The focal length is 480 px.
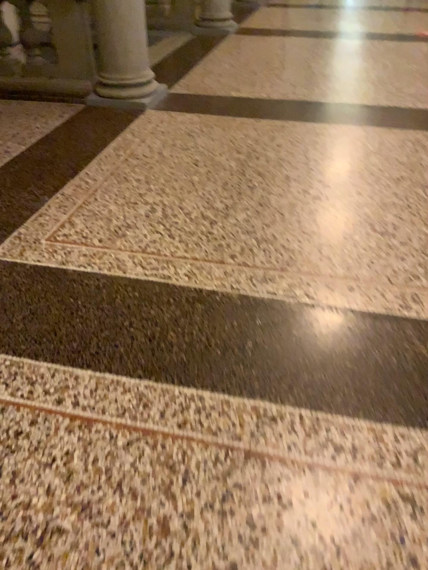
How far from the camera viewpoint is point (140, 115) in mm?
3871

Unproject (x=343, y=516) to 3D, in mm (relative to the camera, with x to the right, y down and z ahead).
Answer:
(340, 621, 1241)

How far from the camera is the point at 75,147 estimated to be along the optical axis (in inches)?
132

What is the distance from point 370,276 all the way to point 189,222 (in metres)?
0.94

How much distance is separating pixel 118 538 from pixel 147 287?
1043 mm

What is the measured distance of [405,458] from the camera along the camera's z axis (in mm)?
1372

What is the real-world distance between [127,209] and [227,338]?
115 centimetres

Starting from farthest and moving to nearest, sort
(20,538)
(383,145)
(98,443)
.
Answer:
(383,145) > (98,443) > (20,538)

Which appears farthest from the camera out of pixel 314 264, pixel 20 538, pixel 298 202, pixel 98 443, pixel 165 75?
pixel 165 75

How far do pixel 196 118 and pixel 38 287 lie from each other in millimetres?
2346

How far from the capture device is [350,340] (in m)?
1.76

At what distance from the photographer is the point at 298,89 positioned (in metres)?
4.58

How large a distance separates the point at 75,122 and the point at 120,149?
2.35ft

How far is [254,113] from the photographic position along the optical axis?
13.0 feet

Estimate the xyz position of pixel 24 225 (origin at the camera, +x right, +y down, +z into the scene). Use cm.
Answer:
(-98, -28, 246)

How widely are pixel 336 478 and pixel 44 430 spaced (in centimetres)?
88

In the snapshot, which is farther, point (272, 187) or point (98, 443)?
point (272, 187)

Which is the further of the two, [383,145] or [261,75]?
[261,75]

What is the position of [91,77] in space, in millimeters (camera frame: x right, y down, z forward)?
(-1024, -1693, 4000)

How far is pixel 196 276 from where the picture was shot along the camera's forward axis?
2092 millimetres

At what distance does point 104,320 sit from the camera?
1.86 m

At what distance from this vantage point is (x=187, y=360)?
169 centimetres

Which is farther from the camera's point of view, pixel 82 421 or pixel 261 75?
pixel 261 75
